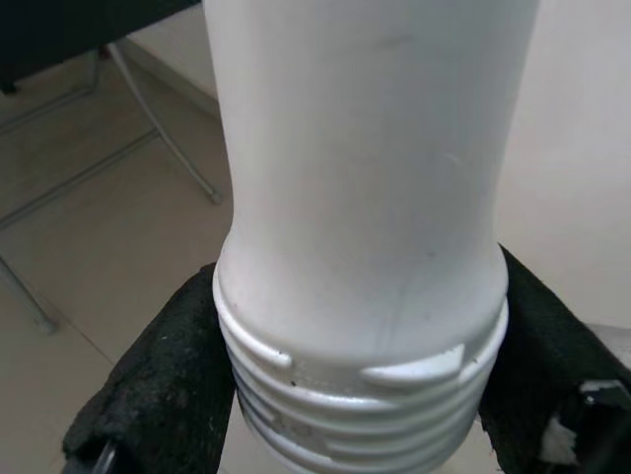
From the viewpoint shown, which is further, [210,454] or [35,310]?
[35,310]

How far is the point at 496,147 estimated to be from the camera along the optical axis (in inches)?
2.43

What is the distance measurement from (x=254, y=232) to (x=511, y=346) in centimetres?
4.5

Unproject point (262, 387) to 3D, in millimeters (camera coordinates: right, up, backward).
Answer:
(-9, -23, -62)

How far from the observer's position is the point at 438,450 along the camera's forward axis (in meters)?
0.067

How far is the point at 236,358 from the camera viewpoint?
2.58 inches

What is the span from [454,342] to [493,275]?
1.3 centimetres

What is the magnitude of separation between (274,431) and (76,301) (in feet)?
2.927

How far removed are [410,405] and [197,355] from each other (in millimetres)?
33

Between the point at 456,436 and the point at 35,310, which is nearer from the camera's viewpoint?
the point at 456,436

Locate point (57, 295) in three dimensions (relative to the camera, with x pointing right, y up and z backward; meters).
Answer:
(-0.523, -0.119, -0.810)

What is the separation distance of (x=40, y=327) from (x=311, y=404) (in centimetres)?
91.2

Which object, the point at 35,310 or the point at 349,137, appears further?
the point at 35,310

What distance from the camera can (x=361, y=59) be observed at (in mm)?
51

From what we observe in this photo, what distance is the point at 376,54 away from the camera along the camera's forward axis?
0.167 feet

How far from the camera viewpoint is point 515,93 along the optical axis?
6.1 cm

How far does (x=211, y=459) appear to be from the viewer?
0.068 metres

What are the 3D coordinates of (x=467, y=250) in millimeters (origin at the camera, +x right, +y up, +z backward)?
(22, -2, -59)

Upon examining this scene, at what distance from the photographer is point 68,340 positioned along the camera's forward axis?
781 millimetres

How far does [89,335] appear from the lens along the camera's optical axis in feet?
2.590
